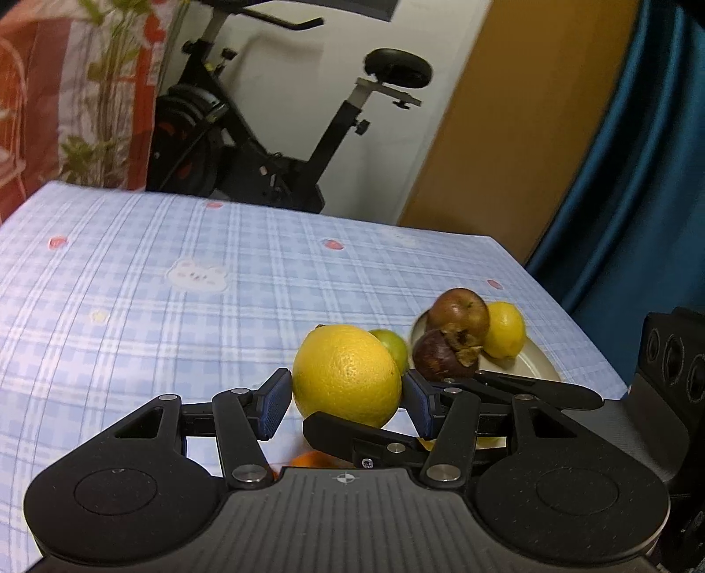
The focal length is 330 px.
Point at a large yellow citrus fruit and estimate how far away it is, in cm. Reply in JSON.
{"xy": [346, 374], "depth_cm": 13.6}
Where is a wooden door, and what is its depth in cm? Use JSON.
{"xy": [506, 132], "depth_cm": 53.6}
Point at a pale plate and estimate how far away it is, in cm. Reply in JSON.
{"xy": [529, 361], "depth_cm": 33.2}
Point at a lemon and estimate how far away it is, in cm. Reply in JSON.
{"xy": [504, 328], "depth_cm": 30.6}
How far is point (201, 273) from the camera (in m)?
0.305
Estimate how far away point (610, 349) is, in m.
0.462
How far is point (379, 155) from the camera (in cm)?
118.2
